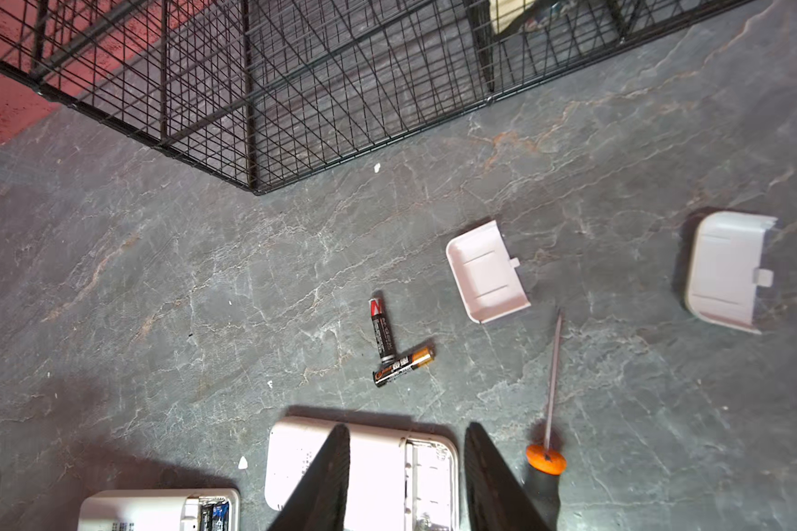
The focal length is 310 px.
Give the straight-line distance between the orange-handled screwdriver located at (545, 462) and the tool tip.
10.9 cm.
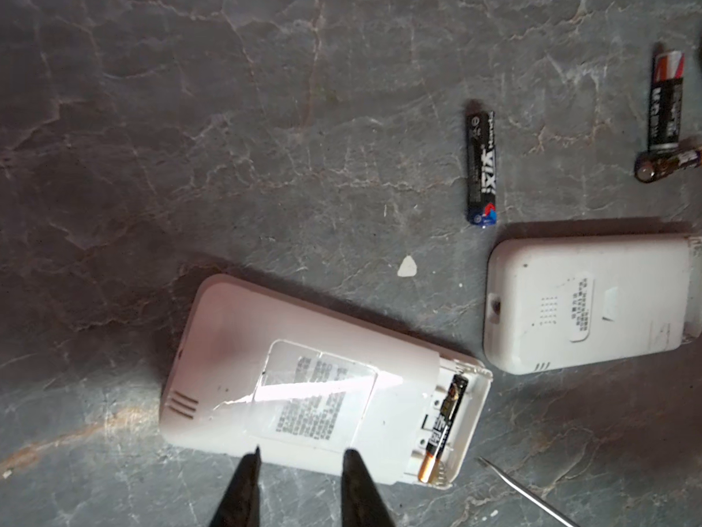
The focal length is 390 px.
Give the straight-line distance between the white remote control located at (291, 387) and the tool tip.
3.9 cm.
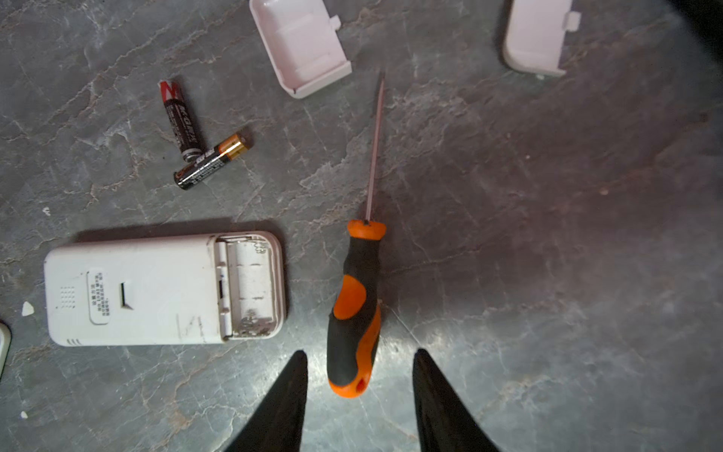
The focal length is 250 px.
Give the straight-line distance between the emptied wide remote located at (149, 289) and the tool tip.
11.6 cm.
